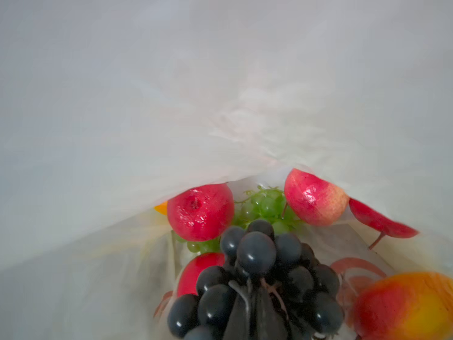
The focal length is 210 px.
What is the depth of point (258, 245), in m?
0.095
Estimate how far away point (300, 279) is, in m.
0.097
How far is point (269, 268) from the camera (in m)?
0.094
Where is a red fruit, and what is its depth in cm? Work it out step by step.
Pixel: (201, 210)
Endpoints: (169, 222), (234, 205)
Size in pixels = sqrt((234 - 169)^2 + (222 - 205)^2) = 67 px
True size ≈ 5.3 cm
Distance = focal length * true size / size in pixels = 210 * 5.3 / 67 = 16.6 cm
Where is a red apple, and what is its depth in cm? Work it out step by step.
Pixel: (317, 200)
Endpoints: (284, 187), (341, 213)
Size in pixels = sqrt((341 - 284)^2 + (213 - 187)^2) = 63 px
True size ≈ 5.3 cm
Distance = focal length * true size / size in pixels = 210 * 5.3 / 63 = 17.7 cm
